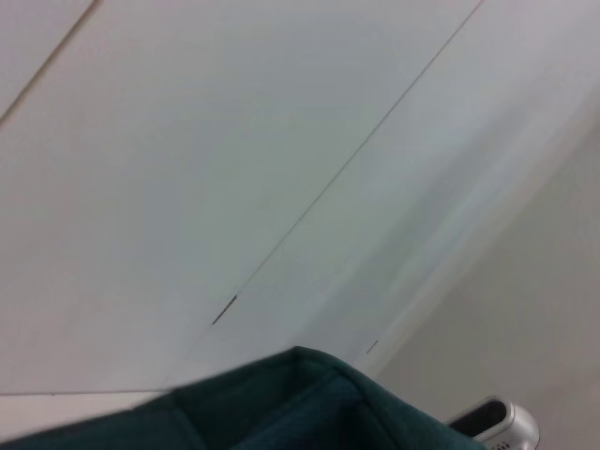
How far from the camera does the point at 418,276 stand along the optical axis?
1.254m

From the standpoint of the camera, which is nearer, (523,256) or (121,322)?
(121,322)

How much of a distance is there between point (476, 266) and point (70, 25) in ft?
4.977

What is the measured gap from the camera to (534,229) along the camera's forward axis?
1.623 meters

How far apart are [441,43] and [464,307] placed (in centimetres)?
118.1

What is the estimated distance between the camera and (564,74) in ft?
3.405

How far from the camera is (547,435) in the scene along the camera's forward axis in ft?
5.091

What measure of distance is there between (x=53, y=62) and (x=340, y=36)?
24.7 centimetres

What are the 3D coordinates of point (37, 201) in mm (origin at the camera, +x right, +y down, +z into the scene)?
(-164, -17, 370)

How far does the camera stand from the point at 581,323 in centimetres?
155.6

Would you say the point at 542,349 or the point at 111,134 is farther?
the point at 542,349

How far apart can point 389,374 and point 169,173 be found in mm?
1401

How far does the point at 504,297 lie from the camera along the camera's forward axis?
1.634 meters

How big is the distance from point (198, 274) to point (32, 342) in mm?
164

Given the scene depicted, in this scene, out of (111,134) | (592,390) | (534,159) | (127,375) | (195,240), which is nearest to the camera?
(111,134)

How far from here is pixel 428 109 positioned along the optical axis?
27.83 inches

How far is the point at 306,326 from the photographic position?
91.8 cm

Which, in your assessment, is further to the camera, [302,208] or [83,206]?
[302,208]

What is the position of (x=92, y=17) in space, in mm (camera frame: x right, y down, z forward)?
(-109, -114, 313)

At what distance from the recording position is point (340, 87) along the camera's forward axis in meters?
0.531

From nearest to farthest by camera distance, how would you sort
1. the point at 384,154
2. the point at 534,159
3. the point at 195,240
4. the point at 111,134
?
the point at 111,134 < the point at 195,240 < the point at 384,154 < the point at 534,159

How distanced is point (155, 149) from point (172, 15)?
10.0cm

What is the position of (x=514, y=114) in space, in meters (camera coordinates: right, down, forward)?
(0.374, -0.191, 0.977)
